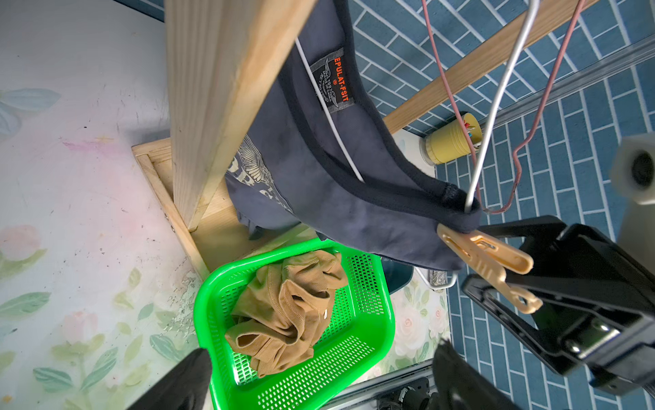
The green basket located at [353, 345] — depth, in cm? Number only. 51.0
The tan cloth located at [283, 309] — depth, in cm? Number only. 38.2
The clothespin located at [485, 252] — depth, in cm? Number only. 16.8
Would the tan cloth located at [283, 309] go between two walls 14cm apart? No
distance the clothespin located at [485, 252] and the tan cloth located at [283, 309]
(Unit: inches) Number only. 12.0
